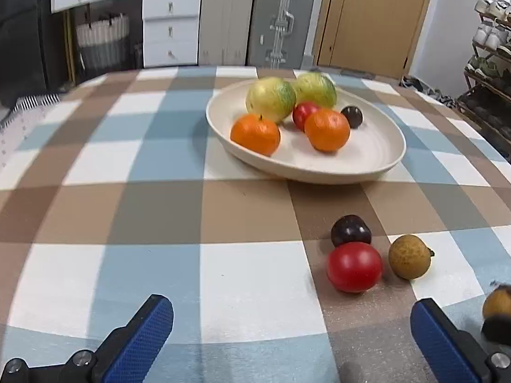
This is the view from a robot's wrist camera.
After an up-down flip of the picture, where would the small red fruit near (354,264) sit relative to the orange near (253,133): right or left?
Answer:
Right
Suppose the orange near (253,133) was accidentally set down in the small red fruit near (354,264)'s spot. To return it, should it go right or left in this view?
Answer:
Left
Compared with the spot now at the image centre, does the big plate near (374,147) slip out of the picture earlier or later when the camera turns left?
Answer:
Earlier
